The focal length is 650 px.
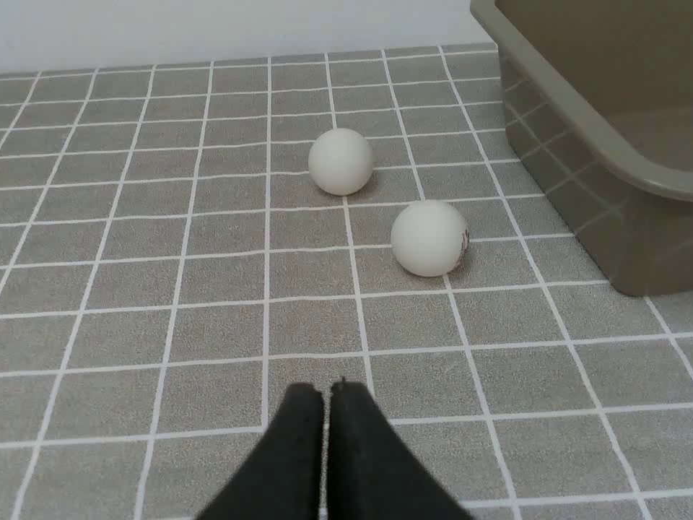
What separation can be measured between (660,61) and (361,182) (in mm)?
223

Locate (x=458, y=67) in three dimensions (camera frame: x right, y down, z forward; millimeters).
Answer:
(91, -156, 537)

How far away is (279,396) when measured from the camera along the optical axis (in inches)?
11.40

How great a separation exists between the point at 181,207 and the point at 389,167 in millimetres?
137

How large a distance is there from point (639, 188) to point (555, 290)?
7.8 centimetres

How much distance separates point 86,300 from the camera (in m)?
0.34

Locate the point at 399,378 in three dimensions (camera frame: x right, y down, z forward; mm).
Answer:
(24, 54, 298)

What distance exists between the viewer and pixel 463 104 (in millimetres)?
492

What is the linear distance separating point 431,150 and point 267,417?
0.774ft

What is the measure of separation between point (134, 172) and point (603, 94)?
320mm

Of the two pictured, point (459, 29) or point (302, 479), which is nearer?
point (302, 479)

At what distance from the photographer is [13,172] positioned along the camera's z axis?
0.43m

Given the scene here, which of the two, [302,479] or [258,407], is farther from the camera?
[258,407]

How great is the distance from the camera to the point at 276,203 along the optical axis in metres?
0.40

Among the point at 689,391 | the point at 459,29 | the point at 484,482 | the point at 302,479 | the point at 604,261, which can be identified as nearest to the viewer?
the point at 302,479

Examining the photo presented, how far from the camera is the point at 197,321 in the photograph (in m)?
0.32

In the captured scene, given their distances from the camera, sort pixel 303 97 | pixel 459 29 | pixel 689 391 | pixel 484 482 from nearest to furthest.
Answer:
1. pixel 484 482
2. pixel 689 391
3. pixel 303 97
4. pixel 459 29

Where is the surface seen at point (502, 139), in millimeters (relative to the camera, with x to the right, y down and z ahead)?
(106, -82, 454)

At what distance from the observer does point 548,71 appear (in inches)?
12.78

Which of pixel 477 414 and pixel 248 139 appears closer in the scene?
pixel 477 414

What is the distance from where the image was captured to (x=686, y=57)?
453mm

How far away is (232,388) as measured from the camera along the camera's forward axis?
29.3 centimetres
